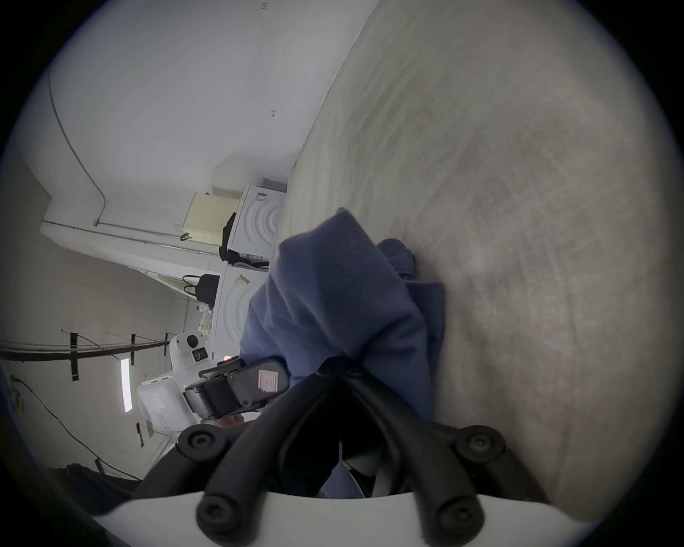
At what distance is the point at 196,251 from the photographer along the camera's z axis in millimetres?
1894

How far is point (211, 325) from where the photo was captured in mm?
1128

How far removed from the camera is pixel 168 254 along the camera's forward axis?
5.717ft

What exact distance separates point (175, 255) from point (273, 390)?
96.84 inches

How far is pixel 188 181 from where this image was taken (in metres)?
1.42

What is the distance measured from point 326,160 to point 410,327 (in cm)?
30.7

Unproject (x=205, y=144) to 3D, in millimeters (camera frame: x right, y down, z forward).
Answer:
(-998, -943, 1053)

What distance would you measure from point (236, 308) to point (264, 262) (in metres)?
0.38

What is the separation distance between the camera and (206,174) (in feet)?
4.48

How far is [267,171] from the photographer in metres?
1.40

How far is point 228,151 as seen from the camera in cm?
115.8

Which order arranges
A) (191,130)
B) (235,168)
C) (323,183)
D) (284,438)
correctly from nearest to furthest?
(284,438) → (323,183) → (191,130) → (235,168)

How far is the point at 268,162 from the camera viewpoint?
1308 millimetres

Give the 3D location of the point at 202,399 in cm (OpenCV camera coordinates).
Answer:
(-12.6, 11.3, 13.0)

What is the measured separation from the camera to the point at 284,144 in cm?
114.2

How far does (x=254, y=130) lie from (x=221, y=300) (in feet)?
3.63

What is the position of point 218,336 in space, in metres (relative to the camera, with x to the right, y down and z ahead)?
(-0.736, 0.374, 1.028)

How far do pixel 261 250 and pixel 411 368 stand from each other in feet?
4.39

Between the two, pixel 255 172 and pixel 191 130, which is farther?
pixel 255 172

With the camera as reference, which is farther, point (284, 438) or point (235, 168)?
point (235, 168)

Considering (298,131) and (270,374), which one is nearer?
(270,374)

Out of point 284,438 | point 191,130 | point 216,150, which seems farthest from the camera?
point 216,150

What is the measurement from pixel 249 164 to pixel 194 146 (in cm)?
48.8
